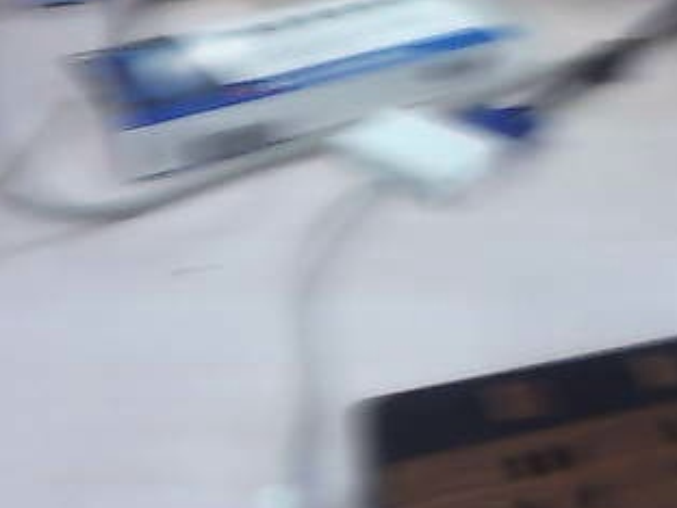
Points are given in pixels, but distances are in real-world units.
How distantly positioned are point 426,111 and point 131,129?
0.133 meters

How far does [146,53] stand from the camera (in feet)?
1.601

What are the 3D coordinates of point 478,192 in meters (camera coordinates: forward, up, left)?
(0.406, 0.026, -0.058)

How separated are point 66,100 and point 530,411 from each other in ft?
1.089

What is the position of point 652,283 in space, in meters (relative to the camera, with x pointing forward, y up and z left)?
(0.344, -0.010, -0.112)

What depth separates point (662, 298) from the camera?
0.336 m

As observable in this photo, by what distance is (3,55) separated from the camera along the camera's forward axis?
56.0 centimetres

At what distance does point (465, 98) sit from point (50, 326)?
221 millimetres

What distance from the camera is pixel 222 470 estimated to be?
290mm

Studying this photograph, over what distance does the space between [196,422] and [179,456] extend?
0.56 inches

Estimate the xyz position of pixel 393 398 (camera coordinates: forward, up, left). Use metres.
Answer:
(0.261, -0.038, -0.015)

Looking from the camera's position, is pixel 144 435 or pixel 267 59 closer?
pixel 144 435

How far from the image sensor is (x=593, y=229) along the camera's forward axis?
0.377m

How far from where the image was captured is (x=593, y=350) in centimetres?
31.7

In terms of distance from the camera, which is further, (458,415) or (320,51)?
(320,51)

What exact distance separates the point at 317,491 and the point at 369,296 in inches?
3.65

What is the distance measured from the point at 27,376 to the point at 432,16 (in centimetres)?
27.7

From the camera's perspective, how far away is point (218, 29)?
1.663ft

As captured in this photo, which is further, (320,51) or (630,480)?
(320,51)

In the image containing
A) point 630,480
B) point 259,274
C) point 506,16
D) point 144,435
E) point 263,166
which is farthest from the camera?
point 506,16

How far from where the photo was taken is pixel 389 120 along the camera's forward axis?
432mm

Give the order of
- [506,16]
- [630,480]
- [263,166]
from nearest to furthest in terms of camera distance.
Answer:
1. [630,480]
2. [263,166]
3. [506,16]

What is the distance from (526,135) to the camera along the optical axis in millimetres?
436
